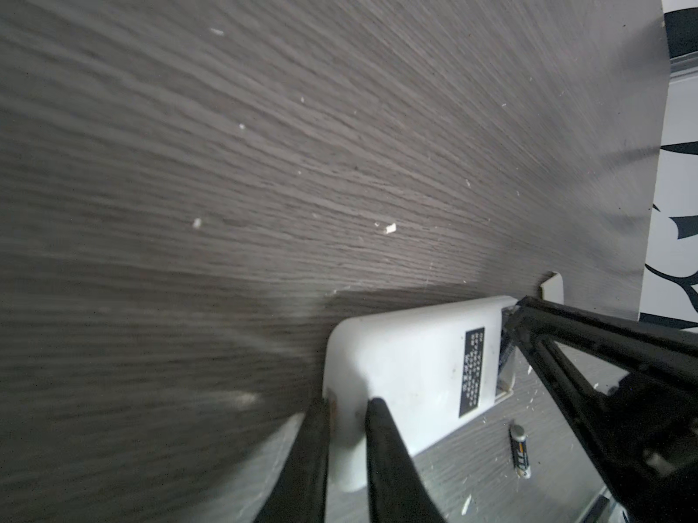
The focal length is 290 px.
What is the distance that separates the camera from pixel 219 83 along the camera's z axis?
0.07m

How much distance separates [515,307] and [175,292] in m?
0.16

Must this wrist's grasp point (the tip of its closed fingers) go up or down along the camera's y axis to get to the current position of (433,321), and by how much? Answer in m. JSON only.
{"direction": "up", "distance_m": 0.025}

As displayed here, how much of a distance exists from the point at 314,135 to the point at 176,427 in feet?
0.29

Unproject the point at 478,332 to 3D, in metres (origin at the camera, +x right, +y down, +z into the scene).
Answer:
(0.061, 0.031, 0.139)

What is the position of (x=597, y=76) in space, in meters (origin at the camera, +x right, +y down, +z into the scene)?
(0.240, -0.167, 0.279)

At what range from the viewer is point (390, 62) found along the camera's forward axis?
11.2 cm

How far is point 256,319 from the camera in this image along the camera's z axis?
3.51 inches

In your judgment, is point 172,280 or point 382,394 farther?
point 382,394

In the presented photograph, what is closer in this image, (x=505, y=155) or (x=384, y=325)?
(x=384, y=325)

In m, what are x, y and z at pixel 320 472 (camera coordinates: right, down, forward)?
(-0.007, 0.047, 0.071)

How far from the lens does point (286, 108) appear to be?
0.287 ft

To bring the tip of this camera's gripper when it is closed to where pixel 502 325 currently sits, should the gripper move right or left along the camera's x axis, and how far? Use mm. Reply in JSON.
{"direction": "right", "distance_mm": 83}

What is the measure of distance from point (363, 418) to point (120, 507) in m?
0.07

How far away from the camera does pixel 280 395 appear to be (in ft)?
0.32

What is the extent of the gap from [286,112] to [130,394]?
82 millimetres

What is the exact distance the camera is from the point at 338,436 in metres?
0.10

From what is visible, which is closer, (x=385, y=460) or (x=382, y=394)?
(x=385, y=460)

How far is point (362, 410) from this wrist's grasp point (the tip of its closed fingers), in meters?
0.007

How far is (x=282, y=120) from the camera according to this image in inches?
3.43

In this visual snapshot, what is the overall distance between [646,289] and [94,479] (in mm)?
849

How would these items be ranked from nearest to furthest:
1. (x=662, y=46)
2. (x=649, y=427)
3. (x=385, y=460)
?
(x=385, y=460)
(x=649, y=427)
(x=662, y=46)

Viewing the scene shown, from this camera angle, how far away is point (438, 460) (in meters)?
0.16

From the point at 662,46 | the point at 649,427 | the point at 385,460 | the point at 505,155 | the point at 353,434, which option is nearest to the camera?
the point at 385,460

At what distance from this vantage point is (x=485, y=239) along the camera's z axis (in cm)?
17.1

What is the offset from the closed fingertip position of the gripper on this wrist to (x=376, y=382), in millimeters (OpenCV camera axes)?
(11, -10, 4)

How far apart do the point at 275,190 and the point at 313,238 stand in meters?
0.02
